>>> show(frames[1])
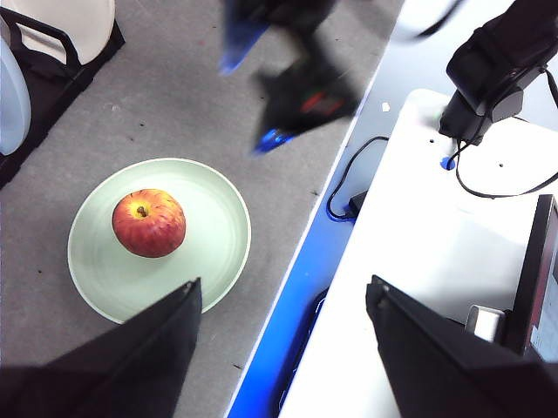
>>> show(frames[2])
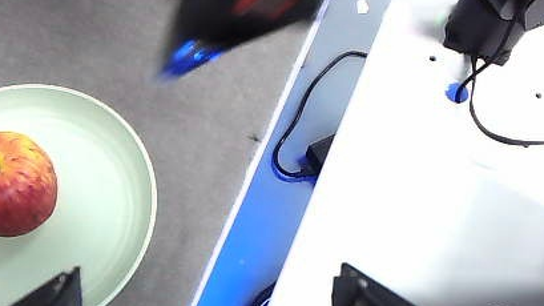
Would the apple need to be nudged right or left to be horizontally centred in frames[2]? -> Right.
